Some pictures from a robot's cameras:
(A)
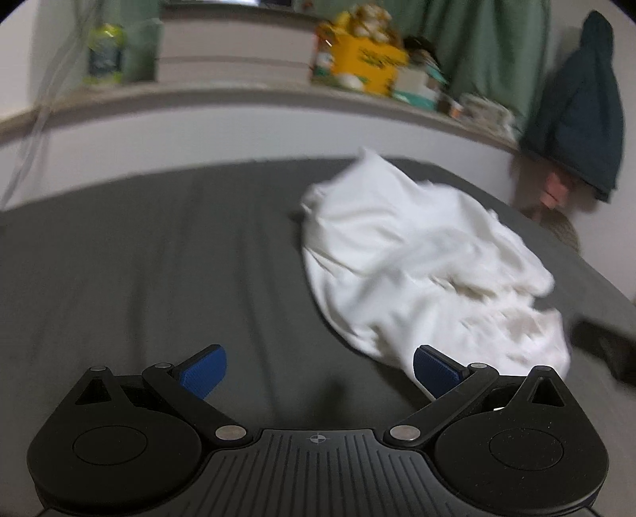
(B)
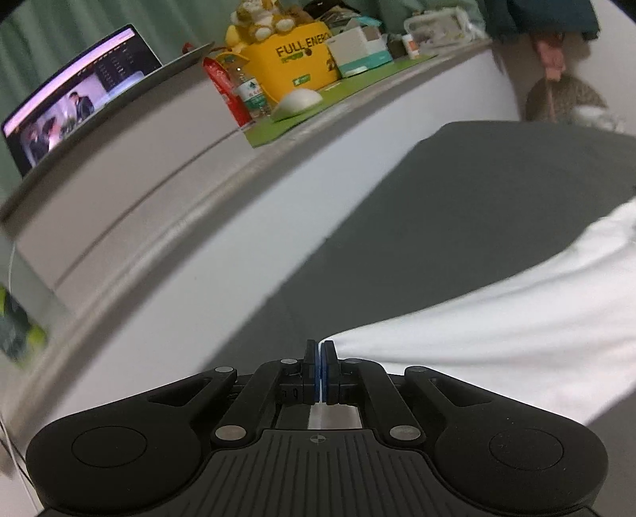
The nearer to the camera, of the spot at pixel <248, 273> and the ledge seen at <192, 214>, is the ledge seen at <192, 214>.
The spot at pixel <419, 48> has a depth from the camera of eighty-seven centimetres.
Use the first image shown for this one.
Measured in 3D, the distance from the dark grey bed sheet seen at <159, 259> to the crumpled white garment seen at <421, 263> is twenty-five centimetres.
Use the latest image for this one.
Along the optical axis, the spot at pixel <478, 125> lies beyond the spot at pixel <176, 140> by twenty-three centimetres.
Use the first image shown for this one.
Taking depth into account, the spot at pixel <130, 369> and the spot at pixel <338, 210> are twenty-four centimetres apart.
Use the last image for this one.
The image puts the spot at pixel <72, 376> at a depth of twenty-five centimetres.
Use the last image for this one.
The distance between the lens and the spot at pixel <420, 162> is forty-seven centimetres.
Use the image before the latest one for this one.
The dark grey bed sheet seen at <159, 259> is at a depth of twenty-six centimetres.
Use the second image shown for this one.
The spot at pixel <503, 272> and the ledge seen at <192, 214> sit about thirty-two centimetres from each other.
